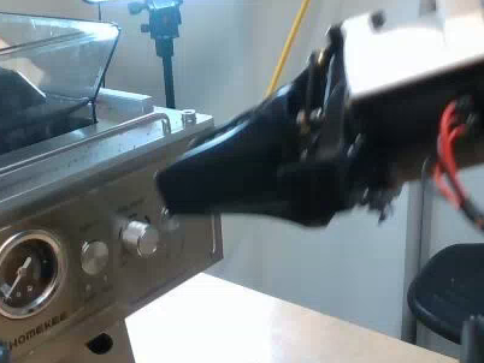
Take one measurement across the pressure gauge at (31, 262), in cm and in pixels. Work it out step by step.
Real span: about 4.5 cm
Edge pixels: (5, 316), (47, 232)
Span in pixels = sqrt((47 - 5)^2 + (316 - 232)^2) = 94 px
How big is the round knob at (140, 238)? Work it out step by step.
Real span: about 2.2 cm
Edge pixels: (127, 225), (154, 252)
Span in pixels = sqrt((154 - 127)^2 + (252 - 225)^2) = 38 px
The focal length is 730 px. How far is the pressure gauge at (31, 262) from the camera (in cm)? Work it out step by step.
Depth = focal length * real span / span in pixels = 730 * 4.5 / 94 = 34.9 cm
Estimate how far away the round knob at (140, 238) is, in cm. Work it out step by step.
Depth = focal length * real span / span in pixels = 730 * 2.2 / 38 = 42.3 cm
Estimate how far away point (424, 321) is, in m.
1.184
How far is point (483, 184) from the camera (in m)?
1.312
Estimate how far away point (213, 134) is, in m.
0.328
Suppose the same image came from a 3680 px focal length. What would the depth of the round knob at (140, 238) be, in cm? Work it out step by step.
Depth = focal length * real span / span in pixels = 3680 * 2.2 / 38 = 213.1 cm
